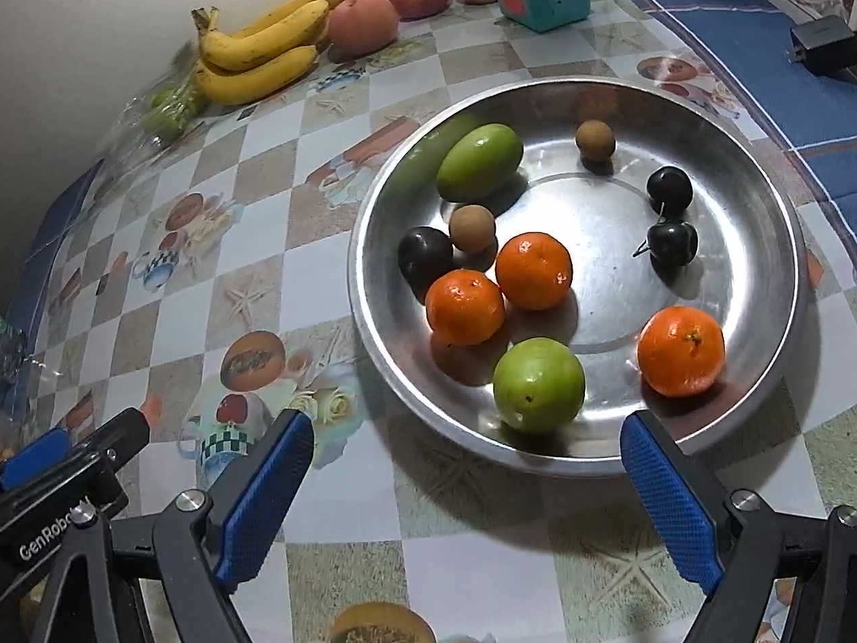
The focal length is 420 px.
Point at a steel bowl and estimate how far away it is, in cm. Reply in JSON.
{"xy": [747, 273], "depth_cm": 18.3}
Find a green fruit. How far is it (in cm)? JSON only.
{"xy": [539, 386], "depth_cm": 14.1}
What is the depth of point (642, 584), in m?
0.135
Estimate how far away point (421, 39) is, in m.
0.359
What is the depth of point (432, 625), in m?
0.144
